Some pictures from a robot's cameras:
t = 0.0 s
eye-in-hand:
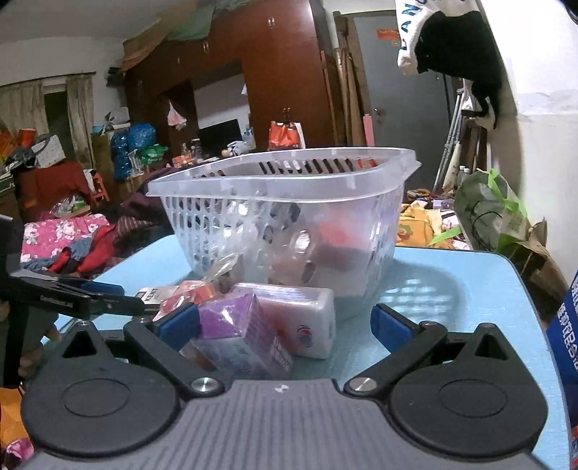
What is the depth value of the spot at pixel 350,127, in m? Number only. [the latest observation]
2.31
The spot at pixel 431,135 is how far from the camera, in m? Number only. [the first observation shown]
2.06
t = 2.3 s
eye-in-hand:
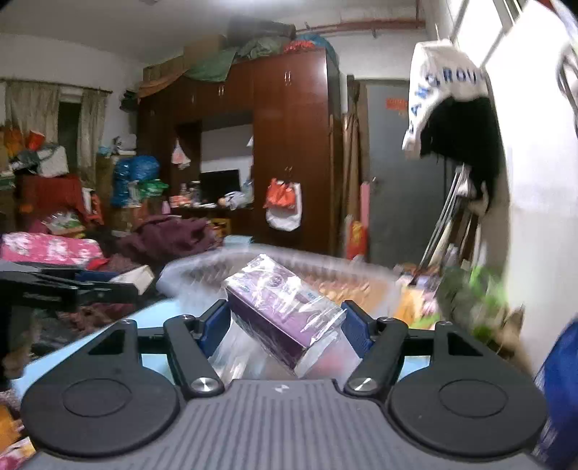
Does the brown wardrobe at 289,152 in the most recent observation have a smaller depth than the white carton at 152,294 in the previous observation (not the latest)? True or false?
false
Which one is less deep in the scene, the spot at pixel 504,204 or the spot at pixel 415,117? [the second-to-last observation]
spot at pixel 504,204
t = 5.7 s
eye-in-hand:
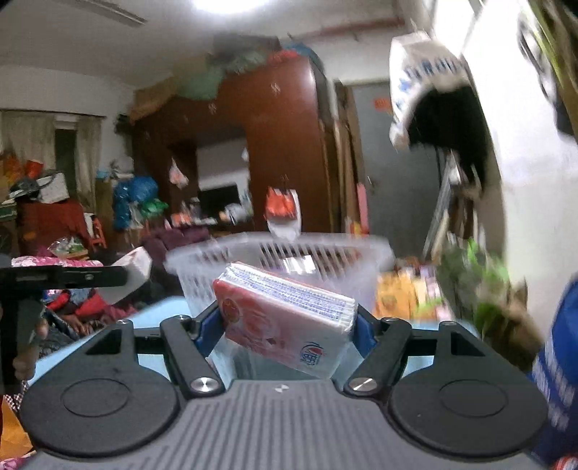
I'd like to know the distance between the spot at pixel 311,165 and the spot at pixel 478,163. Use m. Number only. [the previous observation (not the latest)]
1.58
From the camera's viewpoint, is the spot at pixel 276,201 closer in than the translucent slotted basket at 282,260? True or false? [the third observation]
false
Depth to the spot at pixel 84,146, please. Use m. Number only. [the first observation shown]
2.67
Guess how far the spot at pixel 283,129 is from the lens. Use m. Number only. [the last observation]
2.37
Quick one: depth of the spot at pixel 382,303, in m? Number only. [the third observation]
0.85
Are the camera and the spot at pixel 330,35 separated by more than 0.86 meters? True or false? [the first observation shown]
true
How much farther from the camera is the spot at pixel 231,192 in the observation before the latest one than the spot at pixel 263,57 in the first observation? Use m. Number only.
0.81
